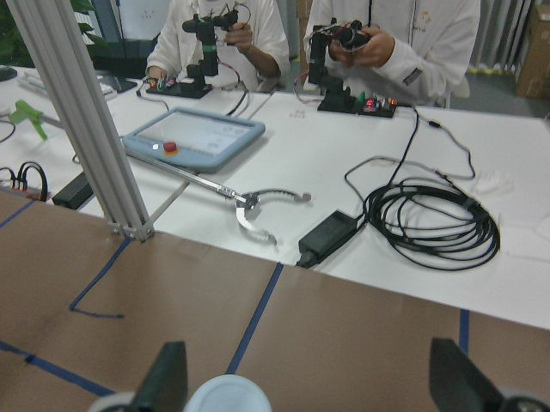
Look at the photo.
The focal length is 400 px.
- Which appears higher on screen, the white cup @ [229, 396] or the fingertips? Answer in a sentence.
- The fingertips are higher in the image.
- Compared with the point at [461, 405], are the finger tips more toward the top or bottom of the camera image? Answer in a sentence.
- The finger tips are closer to the top edge than the point at [461, 405].
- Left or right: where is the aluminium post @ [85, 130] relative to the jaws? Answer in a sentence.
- The aluminium post @ [85, 130] is positioned to the gripper's left.
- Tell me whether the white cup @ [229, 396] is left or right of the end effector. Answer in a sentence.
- Relative to the gripper, the white cup @ [229, 396] is on the left.
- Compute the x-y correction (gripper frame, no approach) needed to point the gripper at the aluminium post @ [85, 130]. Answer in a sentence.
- The sideways and vertical offset from the gripper's axis to the aluminium post @ [85, 130] is 24.9 centimetres to the left and 11.4 centimetres up.
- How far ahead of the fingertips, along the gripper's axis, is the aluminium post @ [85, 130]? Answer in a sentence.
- Counting only the direction the gripper points, the aluminium post @ [85, 130] is ahead of the jaw tips by 34.7 centimetres.
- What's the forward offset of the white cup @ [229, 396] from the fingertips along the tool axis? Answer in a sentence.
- The fingertips would draw level with the white cup @ [229, 396] after a forward move of 9.4 centimetres.
